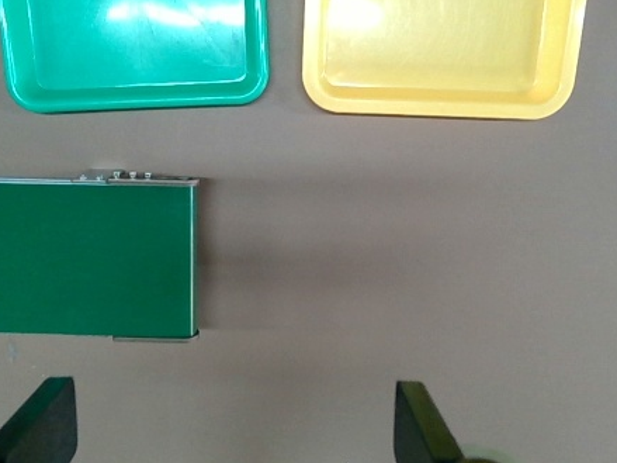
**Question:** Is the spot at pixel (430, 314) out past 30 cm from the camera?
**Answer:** yes

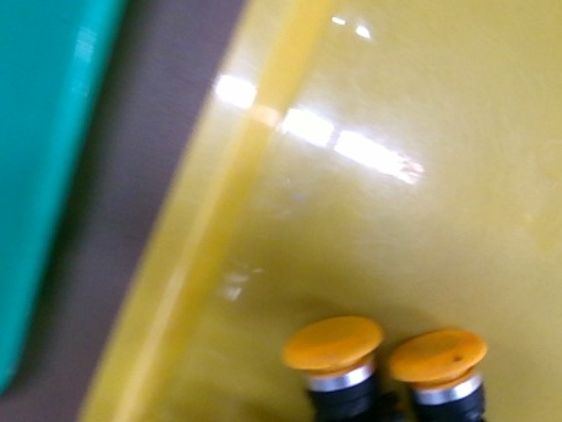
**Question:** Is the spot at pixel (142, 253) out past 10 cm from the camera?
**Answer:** yes

